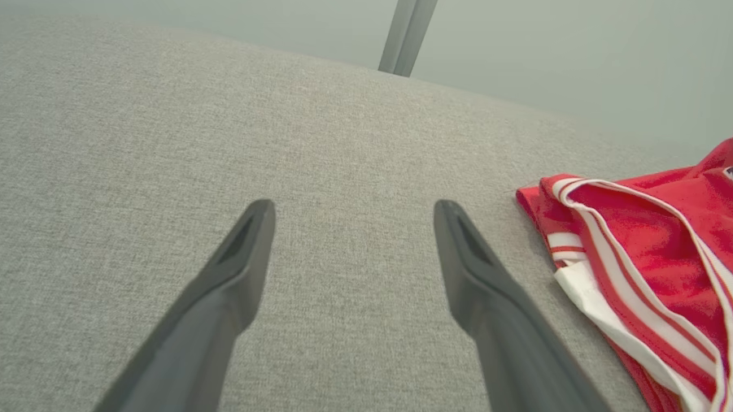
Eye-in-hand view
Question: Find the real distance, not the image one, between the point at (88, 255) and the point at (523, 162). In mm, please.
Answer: In the real scene, the point at (88, 255) and the point at (523, 162) are separated by 315 millimetres, point to point.

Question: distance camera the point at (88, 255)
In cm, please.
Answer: Relative to the camera, the point at (88, 255) sits at a depth of 17.4 centimetres.

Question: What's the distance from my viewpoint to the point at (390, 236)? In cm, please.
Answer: In camera coordinates, the point at (390, 236) has a depth of 23.4 centimetres.

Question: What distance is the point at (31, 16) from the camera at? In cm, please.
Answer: The point at (31, 16) sits 33.4 centimetres from the camera.

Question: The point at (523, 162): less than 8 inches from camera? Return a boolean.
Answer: False

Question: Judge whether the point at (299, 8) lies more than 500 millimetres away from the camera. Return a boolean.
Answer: True

